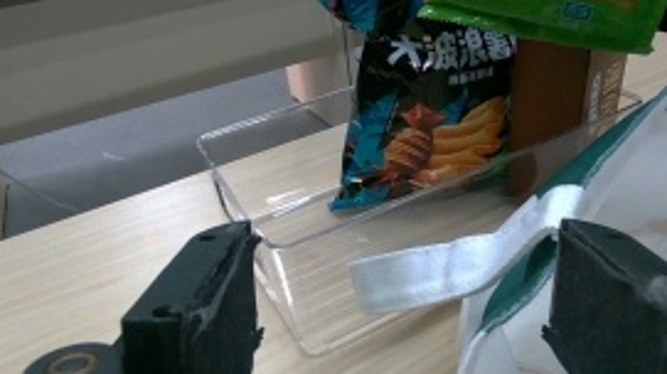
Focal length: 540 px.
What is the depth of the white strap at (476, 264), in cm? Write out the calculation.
Physical size ≈ 2.1 cm
Endpoints: (467, 236), (485, 287)
Size in pixels = √((485 − 467)² + (287 − 236)²) = 54 px
Depth = focal length × physical size / size in pixels = 540 × 2.1 / 54 = 21.0 cm
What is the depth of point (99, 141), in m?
2.143
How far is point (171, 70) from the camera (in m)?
1.503
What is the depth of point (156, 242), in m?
0.408
